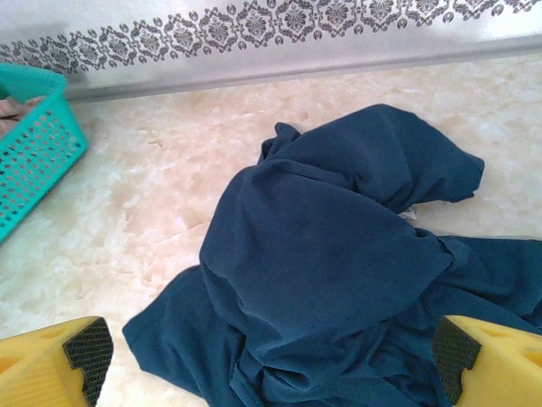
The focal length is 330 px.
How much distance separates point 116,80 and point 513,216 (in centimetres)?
64.2

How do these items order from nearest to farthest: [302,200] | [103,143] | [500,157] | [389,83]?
[302,200] → [500,157] → [389,83] → [103,143]

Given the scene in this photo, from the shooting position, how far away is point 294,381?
0.25 meters

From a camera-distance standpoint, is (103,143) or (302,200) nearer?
(302,200)

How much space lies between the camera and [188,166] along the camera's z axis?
46.5 centimetres

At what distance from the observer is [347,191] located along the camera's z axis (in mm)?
308

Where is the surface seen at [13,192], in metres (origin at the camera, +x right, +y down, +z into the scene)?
(-0.349, -0.019, 0.445)

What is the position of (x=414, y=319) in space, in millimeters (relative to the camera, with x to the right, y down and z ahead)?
(112, 88, 260)

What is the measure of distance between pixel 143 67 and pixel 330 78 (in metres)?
0.33

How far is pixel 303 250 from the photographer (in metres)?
0.28

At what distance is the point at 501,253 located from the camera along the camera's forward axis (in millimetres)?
298

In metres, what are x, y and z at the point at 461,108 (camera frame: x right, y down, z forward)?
(0.241, -0.124, 0.417)

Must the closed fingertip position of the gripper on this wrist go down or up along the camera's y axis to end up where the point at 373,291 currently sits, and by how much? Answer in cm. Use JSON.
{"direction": "down", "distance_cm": 2.9}

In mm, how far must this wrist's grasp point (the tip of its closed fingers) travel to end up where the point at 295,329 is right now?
168

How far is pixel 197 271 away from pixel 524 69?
1.583ft

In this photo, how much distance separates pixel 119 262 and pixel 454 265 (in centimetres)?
35.9

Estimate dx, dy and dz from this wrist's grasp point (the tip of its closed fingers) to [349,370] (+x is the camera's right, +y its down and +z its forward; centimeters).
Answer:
(5.8, 8.6, 15.4)

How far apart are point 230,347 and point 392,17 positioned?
47.0 centimetres

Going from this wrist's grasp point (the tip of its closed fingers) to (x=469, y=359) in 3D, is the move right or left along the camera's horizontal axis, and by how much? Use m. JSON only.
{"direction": "right", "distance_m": 0.046}

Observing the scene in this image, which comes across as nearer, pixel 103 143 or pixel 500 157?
pixel 500 157

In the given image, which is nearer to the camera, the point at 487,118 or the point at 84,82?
the point at 487,118

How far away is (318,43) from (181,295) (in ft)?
1.35

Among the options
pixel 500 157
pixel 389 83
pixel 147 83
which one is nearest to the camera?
pixel 500 157

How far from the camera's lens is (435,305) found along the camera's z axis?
26.6 centimetres

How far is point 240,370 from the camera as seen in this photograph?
274mm

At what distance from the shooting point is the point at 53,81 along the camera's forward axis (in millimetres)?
469

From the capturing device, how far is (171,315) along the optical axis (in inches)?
13.00
